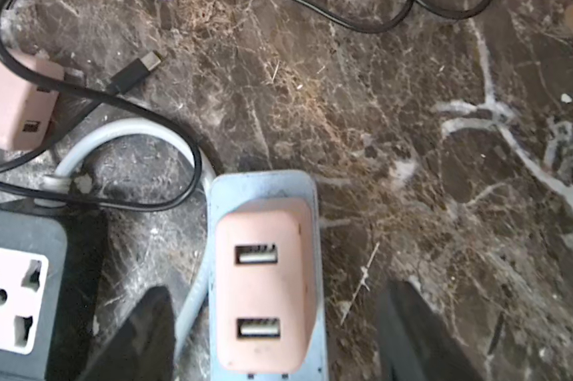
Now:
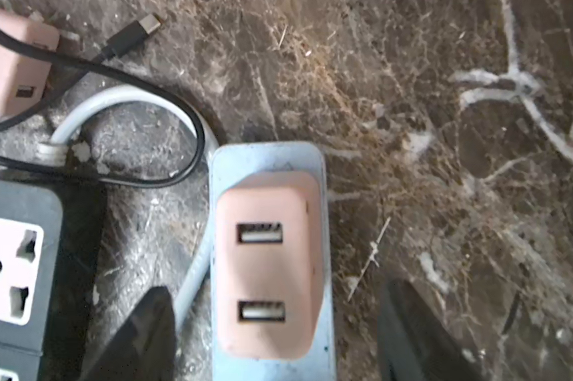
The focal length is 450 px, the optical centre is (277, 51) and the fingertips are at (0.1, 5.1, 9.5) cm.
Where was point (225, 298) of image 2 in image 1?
[223, 316]
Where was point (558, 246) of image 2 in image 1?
[537, 266]
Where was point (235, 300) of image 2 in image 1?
[233, 317]
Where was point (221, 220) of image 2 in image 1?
[219, 243]
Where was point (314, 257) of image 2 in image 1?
[307, 277]
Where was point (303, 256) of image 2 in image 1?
[298, 276]
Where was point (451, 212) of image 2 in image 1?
[436, 236]
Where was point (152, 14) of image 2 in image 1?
[153, 52]
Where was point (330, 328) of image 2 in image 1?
[323, 350]
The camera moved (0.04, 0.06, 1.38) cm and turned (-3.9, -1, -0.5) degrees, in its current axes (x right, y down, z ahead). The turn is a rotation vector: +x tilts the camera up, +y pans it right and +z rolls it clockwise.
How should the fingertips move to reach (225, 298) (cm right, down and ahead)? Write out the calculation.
Match in image 1: (223, 316)
Lens distortion: small
Corrected for the turn = (223, 316) rotated by (3.9, 1, 0.5) degrees = (231, 275)
Shift in y = 275 - 298 = -23 px
Pixels from centre = 275 - 51 = 224 px
Depth = (focal length · move down - pixels from centre · move ahead) / shift = (450 · 0.06 - 224 · 1.38) / (-23) = (27 - 309.12) / (-23) = -282.12 / (-23) = 12.3 cm
Right of the camera ≈ -1.4 cm
Down from the camera ≈ 6.3 cm
Offset = (right, down, depth) - fingertips = (-1.4, 6.3, 12.3) - (0.1, 5.1, 9.5) = (-1.5, 1.2, 2.8) cm
Between the fingers? no
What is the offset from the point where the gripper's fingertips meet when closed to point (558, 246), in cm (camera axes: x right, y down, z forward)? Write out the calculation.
Match in image 1: (537, 266)
Lens distortion: small
Corrected for the turn = (537, 266) rotated by (3.9, 1, 0.5) degrees = (538, 234)
Shift in x = 538 - 558 = -20 px
Pixels from centre = 538 - 277 = 261 px
Depth = (focal length · move right - pixels from centre · move ahead) / shift = (450 · 0.04 - 261 · 1.38) / (-20) = (18 - 360.18) / (-20) = -342.18 / (-20) = 17.1 cm
Right of the camera ≈ 10.7 cm
Down from the camera ≈ 6.9 cm
Offset = (right, down, depth) - fingertips = (10.7, 6.9, 17.1) - (0.1, 5.1, 9.5) = (10.6, 1.8, 7.6) cm
Between the fingers? no
